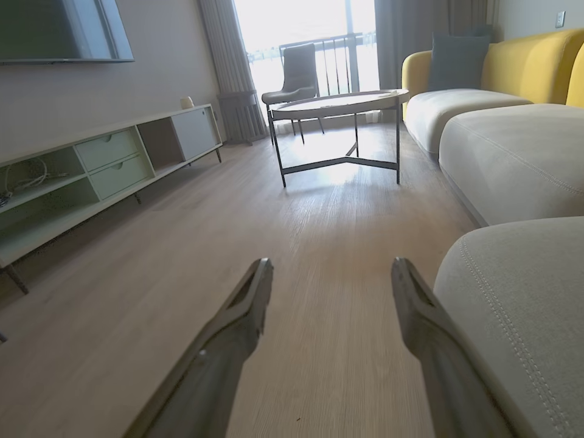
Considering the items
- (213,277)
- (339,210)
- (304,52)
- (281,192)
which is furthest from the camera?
(304,52)

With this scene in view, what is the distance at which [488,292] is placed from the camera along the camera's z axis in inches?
13.41

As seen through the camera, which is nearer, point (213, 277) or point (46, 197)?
point (213, 277)

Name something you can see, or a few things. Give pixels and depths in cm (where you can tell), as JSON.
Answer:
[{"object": "chair", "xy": [294, 67], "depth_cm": 321.8}, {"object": "round coffee table", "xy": [339, 100]}]

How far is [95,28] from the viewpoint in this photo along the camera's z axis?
2026mm

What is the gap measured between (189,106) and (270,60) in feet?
5.021

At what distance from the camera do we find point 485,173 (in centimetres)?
87.2

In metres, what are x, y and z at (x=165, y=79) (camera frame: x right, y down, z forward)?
(-1.087, -1.210, 2.722)

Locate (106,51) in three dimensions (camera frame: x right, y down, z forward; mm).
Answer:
(-1217, -1107, 2095)

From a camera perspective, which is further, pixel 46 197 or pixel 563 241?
pixel 46 197

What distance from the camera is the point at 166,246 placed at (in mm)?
1435

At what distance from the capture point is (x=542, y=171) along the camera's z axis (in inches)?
23.52

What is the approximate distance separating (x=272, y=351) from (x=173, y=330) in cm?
33.7

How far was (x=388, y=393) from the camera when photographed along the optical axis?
582 mm

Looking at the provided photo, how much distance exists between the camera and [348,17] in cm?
329.5

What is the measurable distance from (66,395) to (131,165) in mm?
1330

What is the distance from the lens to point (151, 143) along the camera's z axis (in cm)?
219.8

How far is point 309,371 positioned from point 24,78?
6.750 ft
